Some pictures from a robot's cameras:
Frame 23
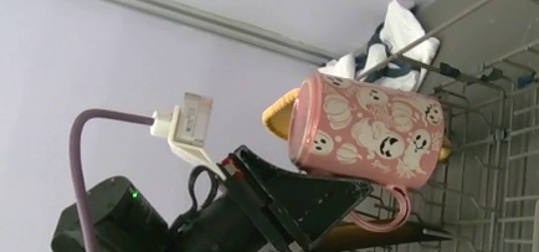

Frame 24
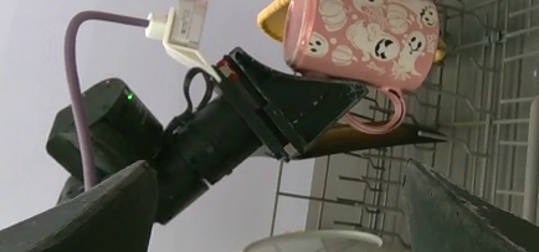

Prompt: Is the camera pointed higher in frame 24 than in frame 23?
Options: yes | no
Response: no

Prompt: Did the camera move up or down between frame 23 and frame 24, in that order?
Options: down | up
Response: down

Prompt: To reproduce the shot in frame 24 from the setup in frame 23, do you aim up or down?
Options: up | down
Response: down

